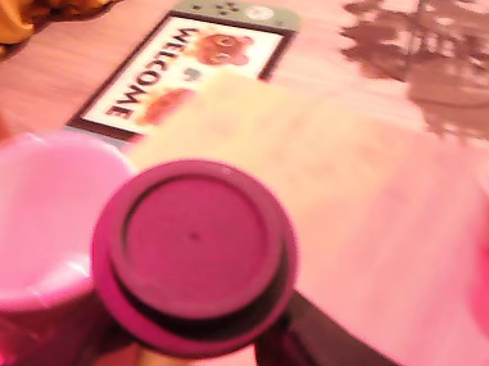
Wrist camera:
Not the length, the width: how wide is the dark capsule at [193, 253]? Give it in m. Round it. Around 0.04 m
